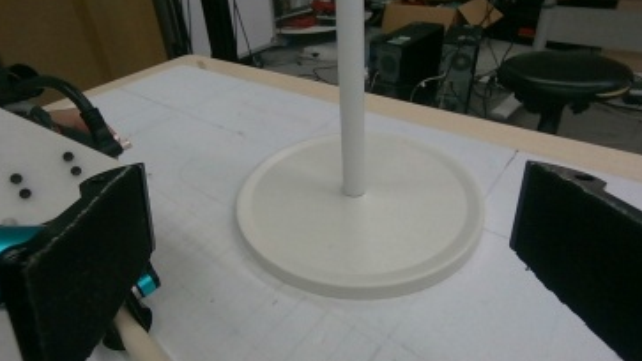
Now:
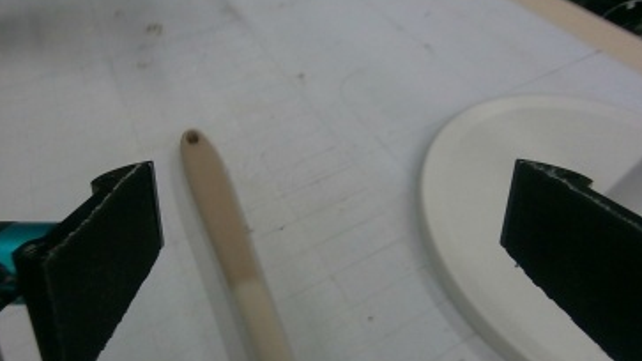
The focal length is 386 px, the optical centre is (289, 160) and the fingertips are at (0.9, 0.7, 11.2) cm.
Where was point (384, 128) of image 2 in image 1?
[212, 188]
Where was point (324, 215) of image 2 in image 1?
[173, 252]
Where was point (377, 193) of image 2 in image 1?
[211, 227]
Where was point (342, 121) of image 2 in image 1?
[182, 193]
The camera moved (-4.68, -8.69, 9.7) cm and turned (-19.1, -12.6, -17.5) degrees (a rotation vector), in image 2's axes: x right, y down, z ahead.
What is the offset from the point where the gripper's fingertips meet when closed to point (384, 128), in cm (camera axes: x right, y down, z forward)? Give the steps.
Same point in image 1: (212, 188)
Lens distortion: small
With the camera's turn undone = (212, 188) rotated by (19.1, 12.6, 17.5) degrees = (311, 47)
Parallax in y = 47 − 128 = -81 px
Pixels from centre = 47 − 160 = -113 px
Depth = (focal length × move down − pixels from centre × move ahead) ÷ parallax = (386 × (-8.69) − (-113) × 9.7) ÷ (-81) = (-3354.34 − (-1096.1)) ÷ (-81) = -2258.24 ÷ (-81) = 27.9 cm
Right of the camera = (x − centre x) × depth ÷ focal length = (384 − 289) × 27.9 ÷ 386 = 6.9 cm
Down from the camera = (y − centre y) × depth ÷ focal length = (128 − 160) × 27.9 ÷ 386 = -2.3 cm
Offset = (right, down, depth) − fingertips = (6.9, -2.3, 27.9) − (0.9, 0.7, 11.2) = (6.0, -3.0, 16.7) cm
Between the fingers? no
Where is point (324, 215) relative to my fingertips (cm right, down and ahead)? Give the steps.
Same point in image 1: (173, 252)
Lens distortion: small
With the camera's turn undone = (173, 252) rotated by (19.1, 12.6, 17.5) degrees = (260, 97)
Parallax in y = 97 − 215 = -118 px
Pixels from centre = 97 − 160 = -63 px
Depth = (focal length × move down − pixels from centre × move ahead) ÷ parallax = (386 × (-8.69) − (-63) × 9.7) ÷ (-118) = (-3354.34 − (-611.1)) ÷ (-118) = -2743.24 ÷ (-118) = 23.2 cm
Right of the camera = (x − centre x) × depth ÷ focal length = (324 − 289) × 23.2 ÷ 386 = 2.1 cm
Down from the camera = (y − centre y) × depth ÷ focal length = (215 − 160) × 23.2 ÷ 386 = 3.3 cm
Offset = (right, down, depth) − fingertips = (2.1, 3.3, 23.2) − (0.9, 0.7, 11.2) = (1.2, 2.6, 12.0) cm
Between the fingers? no
